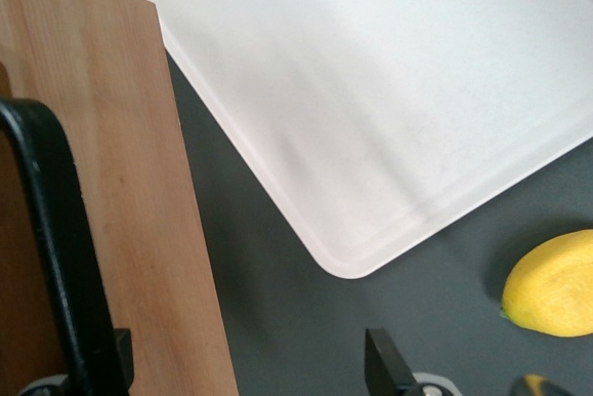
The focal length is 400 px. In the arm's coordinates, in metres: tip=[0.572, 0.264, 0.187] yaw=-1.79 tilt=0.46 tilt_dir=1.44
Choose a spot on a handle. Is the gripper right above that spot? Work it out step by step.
Handle: pixel (61, 240)
Going straight down, the gripper lands at: (365, 224)
Gap right in the picture ≈ -0.019 m
Gap up in the picture ≈ 0.051 m (as if seen from straight overhead; perspective puts the point's pixel below the landing spot)
Picture right, in the arm's axes = (cos(yaw), sin(yaw)) = (cos(-1.79), sin(-1.79)) = (-0.217, -0.976)
Picture up, in the arm's axes = (-sin(yaw), cos(yaw)) = (0.976, -0.217)
Move = gap right × picture right + gap up × picture up = -0.019 × (-0.217, -0.976) + 0.051 × (0.976, -0.217) = (0.054, 0.007) m
New position = tip + move = (0.572, 0.264) + (0.054, 0.007) = (0.626, 0.271) m
Distance to move = √(0.054² + 0.007²) = 0.054 m
Lined up (within 0.02 m)? 0.054 ≥ 0.02, so no
